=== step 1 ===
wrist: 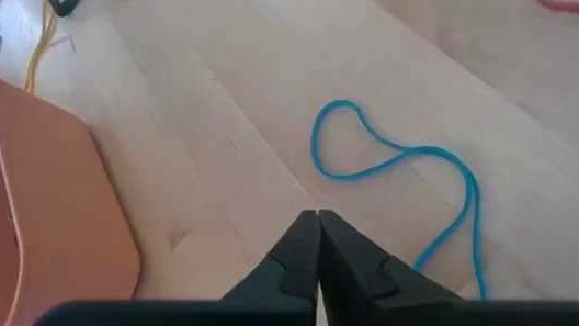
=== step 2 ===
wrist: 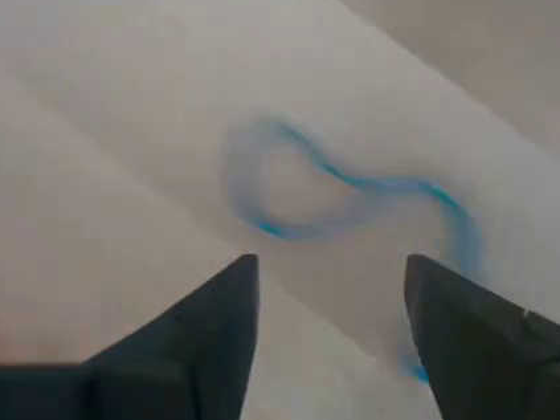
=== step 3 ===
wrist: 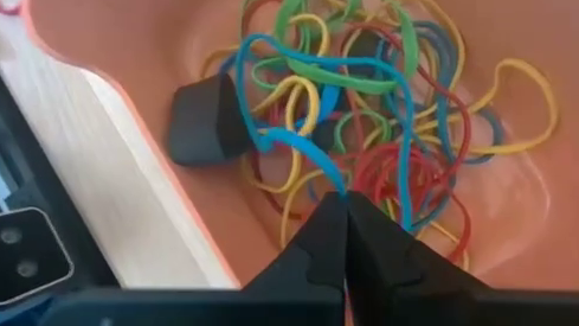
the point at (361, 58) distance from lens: 15.2 centimeters
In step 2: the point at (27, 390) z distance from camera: 3.4 centimeters
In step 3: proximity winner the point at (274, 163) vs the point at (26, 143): the point at (274, 163)
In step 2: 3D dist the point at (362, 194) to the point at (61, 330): 13.9 centimeters
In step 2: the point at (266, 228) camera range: 16.1 centimeters
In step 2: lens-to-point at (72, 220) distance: 17.7 centimeters
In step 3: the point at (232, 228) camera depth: 15.6 centimeters
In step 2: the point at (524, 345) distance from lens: 6.2 centimeters
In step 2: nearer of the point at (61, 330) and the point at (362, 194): the point at (362, 194)
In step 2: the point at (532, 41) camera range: 13.4 centimeters
